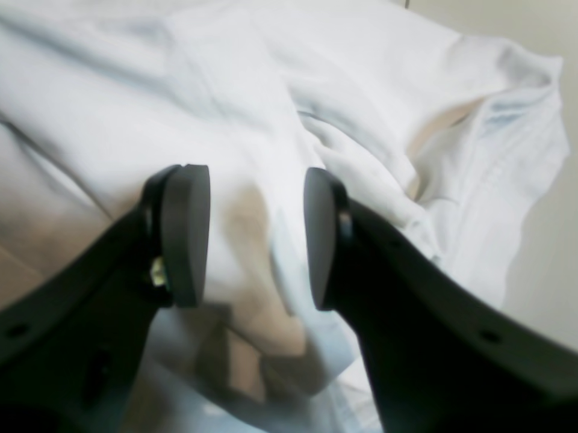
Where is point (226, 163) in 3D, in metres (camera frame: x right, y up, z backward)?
(-0.027, 0.023, -0.140)

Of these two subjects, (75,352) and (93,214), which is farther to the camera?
(93,214)

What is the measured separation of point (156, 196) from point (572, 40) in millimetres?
245

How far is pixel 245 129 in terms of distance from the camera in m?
0.142

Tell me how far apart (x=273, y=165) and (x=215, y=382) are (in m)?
0.094

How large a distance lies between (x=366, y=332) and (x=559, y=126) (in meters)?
0.186

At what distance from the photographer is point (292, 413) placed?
0.442ft

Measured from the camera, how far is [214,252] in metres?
0.133

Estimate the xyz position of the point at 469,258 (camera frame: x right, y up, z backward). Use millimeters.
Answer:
(85, -20, -166)

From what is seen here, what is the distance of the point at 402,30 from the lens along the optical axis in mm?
182

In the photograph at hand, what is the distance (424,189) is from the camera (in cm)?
15.9

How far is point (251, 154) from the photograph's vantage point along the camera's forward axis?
14.3 centimetres

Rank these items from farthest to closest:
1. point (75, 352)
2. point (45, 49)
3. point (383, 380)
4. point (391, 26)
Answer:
point (391, 26)
point (45, 49)
point (383, 380)
point (75, 352)

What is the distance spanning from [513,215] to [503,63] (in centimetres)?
8.3

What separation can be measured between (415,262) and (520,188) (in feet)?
0.492

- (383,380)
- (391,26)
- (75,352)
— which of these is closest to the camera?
(75,352)

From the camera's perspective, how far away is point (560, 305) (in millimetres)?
191

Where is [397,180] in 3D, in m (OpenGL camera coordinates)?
(0.048, 0.017, -0.156)

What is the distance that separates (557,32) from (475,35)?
50 millimetres

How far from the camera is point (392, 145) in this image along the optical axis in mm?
156

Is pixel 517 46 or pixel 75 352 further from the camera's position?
pixel 517 46

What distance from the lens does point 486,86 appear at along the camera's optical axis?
0.188 m

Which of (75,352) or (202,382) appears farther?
(202,382)
